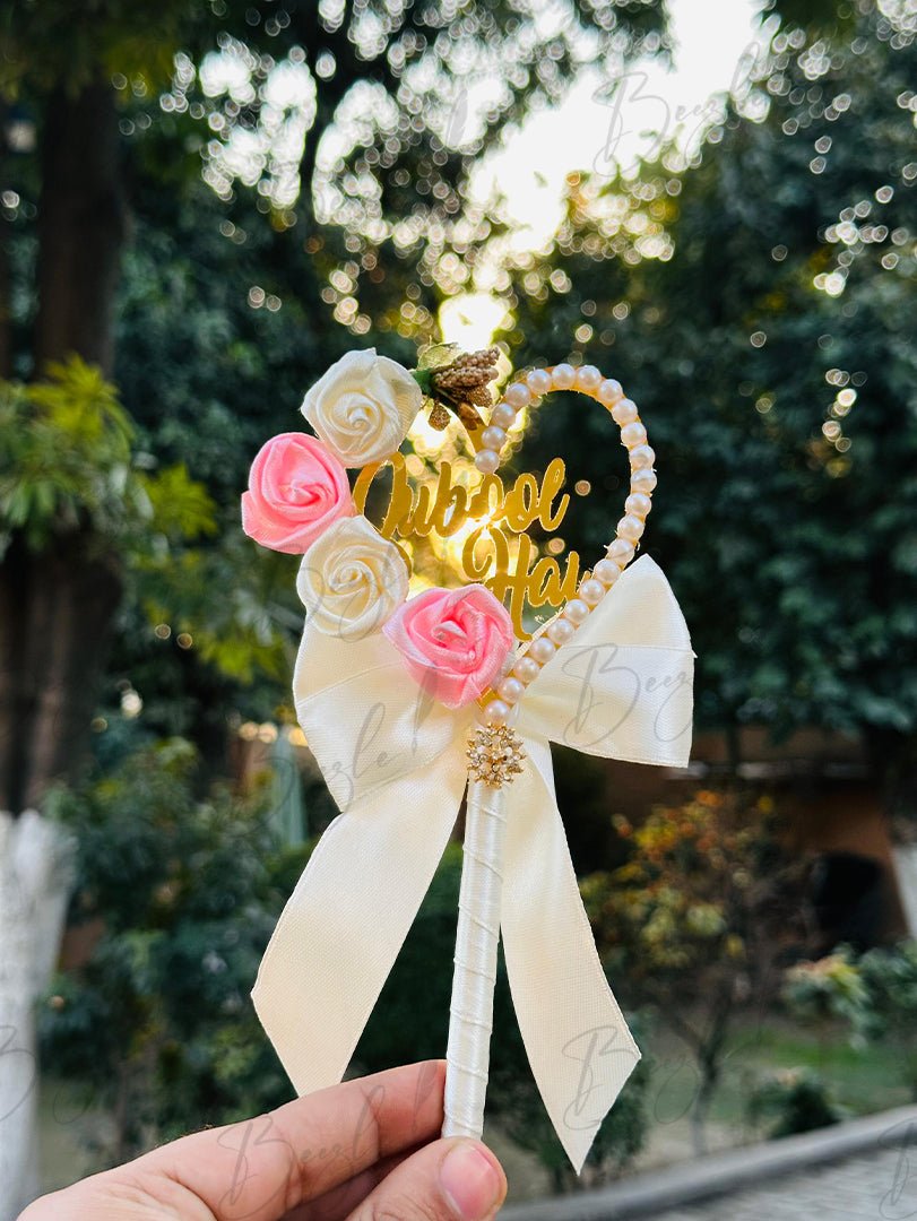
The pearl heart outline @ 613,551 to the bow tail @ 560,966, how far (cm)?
10.7 cm
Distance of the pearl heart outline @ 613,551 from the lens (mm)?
385 mm
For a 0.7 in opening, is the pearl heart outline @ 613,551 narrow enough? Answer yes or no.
No
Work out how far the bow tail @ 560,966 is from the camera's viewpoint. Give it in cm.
38.0 cm
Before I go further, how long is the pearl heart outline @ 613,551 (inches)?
3.7 in
